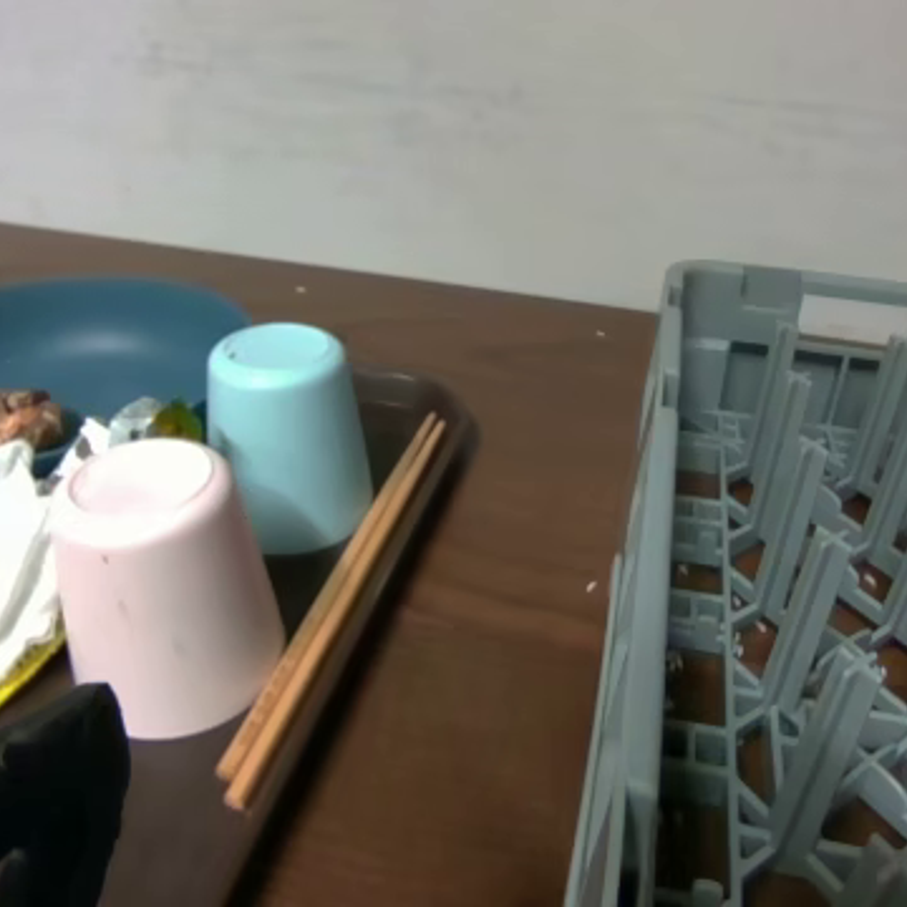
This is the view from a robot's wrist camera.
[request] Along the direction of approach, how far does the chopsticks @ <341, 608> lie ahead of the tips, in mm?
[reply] 193
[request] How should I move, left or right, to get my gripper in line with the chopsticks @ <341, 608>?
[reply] left
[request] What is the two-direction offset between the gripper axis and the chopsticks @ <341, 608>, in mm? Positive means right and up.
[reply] [-74, -118]
